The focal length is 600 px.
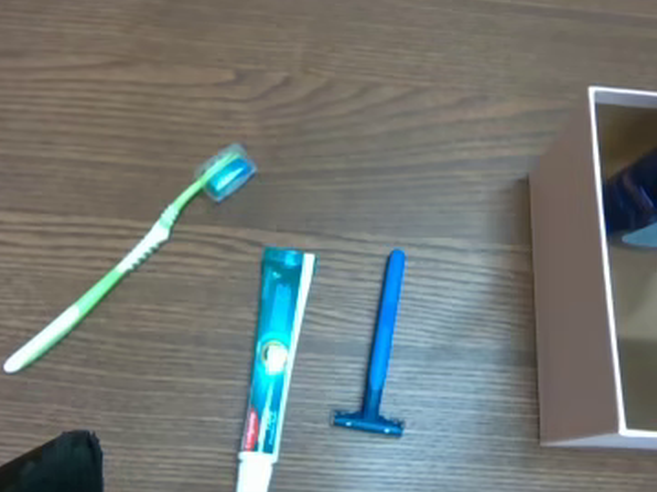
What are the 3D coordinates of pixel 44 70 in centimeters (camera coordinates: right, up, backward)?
(-19.5, 12.2, -43.5)

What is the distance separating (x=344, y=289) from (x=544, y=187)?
14.4cm

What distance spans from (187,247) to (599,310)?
0.813 feet

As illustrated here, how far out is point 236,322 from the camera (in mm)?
370

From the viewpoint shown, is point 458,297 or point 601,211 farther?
point 458,297

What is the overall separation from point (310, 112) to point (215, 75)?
7.4 cm

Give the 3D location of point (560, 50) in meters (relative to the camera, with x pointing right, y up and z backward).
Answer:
(0.183, 0.154, -0.451)

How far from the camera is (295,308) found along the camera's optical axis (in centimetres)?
36.2

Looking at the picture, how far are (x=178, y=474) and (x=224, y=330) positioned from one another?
0.084 m

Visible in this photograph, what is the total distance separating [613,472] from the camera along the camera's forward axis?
337 millimetres

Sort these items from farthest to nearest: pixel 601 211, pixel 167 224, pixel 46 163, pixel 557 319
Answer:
pixel 46 163 > pixel 167 224 > pixel 557 319 > pixel 601 211

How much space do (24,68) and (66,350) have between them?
20.6 cm

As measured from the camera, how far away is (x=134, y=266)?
0.378 meters

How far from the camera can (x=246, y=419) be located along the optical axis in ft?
1.115

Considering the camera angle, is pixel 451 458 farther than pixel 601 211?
Yes

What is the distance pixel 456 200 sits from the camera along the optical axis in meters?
0.401

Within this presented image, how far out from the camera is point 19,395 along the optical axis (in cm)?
35.3

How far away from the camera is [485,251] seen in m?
0.388

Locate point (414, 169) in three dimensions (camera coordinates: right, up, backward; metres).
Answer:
(0.060, 0.053, -0.410)

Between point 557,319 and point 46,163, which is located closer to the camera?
point 557,319

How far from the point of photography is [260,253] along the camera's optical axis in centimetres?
38.6

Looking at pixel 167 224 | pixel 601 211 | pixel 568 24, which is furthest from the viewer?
pixel 568 24
